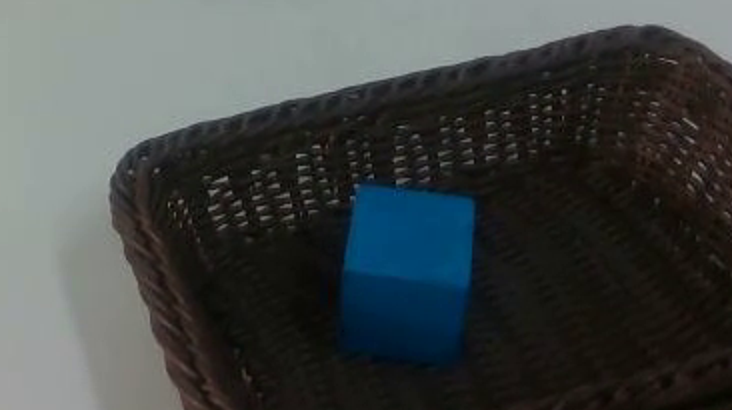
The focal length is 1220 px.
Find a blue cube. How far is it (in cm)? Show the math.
Location: (409, 253)
Opposite edges: (396, 359), (416, 191)
Span in the image = sqrt((416 - 396)**2 + (359 - 191)**2) = 169 px
Physical span ~ 7.0 cm
Depth = focal length * physical span / span in the image = 1220 * 7.0 / 169 = 50.5 cm
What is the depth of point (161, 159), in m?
0.52
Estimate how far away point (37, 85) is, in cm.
66.4
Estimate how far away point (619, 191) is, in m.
0.58
